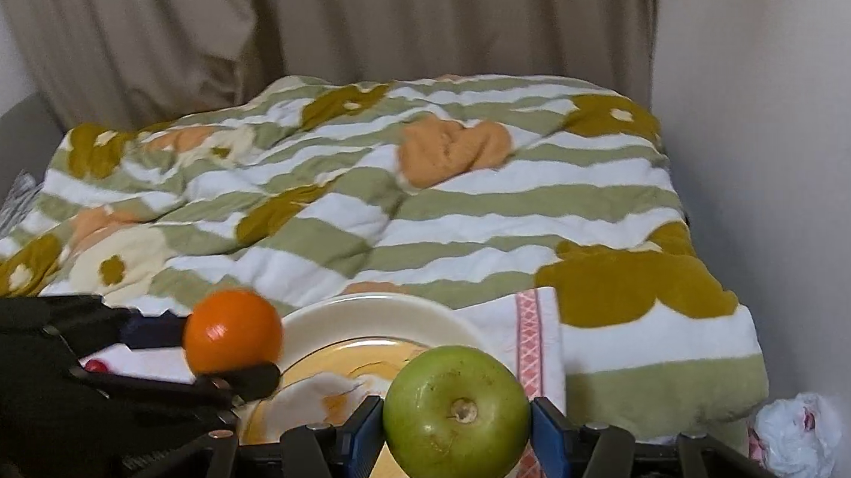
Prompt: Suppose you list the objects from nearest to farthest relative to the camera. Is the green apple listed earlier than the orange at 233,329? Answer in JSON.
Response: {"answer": "yes"}

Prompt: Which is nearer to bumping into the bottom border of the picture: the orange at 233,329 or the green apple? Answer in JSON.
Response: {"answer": "the green apple"}

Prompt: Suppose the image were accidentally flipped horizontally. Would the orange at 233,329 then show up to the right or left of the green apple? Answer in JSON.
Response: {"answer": "right"}

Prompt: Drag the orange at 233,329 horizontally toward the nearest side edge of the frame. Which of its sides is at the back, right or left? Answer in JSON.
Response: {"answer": "right"}

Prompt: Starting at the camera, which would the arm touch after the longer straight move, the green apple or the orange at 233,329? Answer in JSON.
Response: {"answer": "the orange"}

